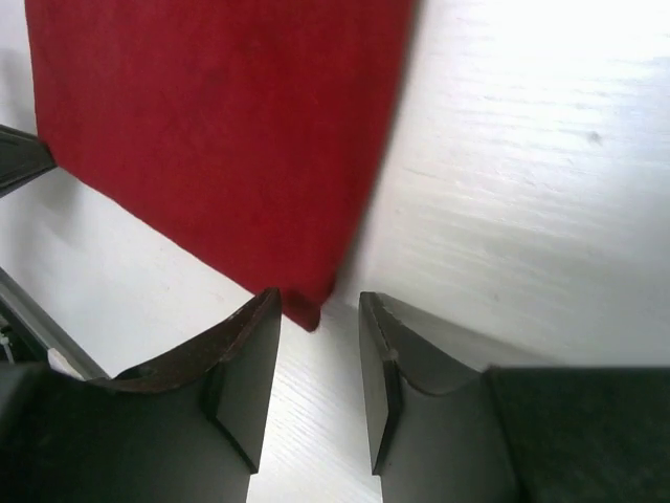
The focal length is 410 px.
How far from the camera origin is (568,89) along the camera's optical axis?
0.10 meters

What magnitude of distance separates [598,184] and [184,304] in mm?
210

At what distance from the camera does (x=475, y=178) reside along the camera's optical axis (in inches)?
4.70

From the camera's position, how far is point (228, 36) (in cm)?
15.1

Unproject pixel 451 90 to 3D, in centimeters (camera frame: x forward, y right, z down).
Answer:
(11.8, 3.4, -4.8)

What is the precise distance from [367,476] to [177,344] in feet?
0.47

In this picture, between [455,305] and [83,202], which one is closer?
[455,305]

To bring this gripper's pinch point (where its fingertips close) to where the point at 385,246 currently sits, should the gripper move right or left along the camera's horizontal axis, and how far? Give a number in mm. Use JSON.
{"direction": "right", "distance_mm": 24}

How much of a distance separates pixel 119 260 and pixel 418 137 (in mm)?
234

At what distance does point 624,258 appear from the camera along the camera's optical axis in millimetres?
101

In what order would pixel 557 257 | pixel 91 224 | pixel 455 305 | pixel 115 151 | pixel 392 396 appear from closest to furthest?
pixel 392 396 → pixel 557 257 → pixel 455 305 → pixel 115 151 → pixel 91 224

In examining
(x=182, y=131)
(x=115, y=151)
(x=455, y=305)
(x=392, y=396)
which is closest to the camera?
(x=392, y=396)

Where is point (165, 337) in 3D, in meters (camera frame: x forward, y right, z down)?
(0.261, -0.108, 0.051)

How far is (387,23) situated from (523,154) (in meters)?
0.06

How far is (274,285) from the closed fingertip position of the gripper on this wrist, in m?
0.03

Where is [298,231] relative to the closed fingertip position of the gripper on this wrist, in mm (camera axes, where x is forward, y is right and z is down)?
(6, -8, -27)

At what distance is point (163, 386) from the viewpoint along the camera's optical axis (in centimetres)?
6.5

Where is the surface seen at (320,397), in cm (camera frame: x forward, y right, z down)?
(18.3, -0.6, 6.2)

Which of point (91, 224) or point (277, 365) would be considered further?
point (91, 224)

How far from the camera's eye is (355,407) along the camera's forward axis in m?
0.17

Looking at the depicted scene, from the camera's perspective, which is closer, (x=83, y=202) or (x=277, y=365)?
(x=277, y=365)

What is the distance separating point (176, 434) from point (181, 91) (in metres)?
0.16

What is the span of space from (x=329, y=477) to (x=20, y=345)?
0.46m

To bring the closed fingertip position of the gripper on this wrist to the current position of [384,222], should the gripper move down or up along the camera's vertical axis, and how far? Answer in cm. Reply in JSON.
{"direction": "up", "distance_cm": 2.9}

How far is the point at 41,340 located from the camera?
433mm

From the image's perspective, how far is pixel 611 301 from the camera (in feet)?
0.34

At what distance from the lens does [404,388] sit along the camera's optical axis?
0.06 meters
